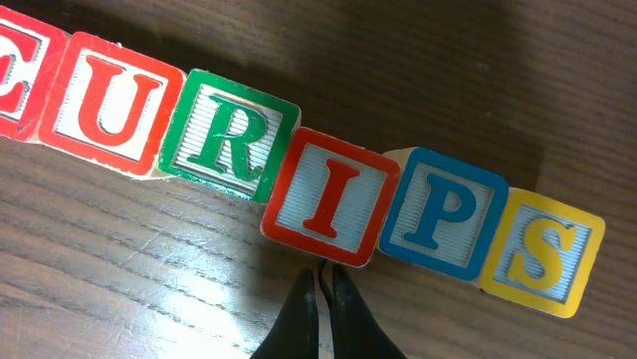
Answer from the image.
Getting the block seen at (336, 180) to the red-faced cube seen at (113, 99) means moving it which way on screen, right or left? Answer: Left.
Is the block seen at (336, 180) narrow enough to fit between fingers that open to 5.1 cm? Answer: Yes.
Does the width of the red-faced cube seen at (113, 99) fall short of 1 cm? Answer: No.
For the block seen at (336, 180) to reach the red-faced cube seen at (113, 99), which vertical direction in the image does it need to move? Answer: Up.
